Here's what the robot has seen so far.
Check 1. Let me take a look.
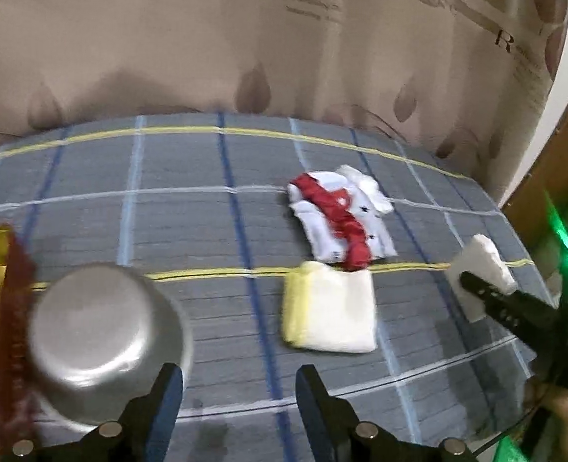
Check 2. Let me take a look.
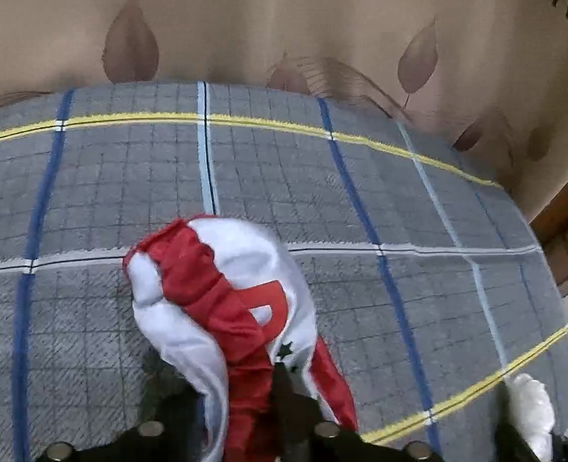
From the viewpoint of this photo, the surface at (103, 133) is 17.6 cm away.
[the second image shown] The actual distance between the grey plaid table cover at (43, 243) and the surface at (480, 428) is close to 29.1 cm.
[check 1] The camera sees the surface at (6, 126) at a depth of 27.6 cm.
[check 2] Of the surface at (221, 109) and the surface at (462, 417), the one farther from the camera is the surface at (221, 109).
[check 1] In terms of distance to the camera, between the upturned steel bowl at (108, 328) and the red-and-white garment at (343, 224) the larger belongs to the red-and-white garment.
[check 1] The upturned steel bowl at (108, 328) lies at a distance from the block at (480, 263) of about 33.3 cm.
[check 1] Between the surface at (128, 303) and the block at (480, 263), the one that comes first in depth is the surface at (128, 303).
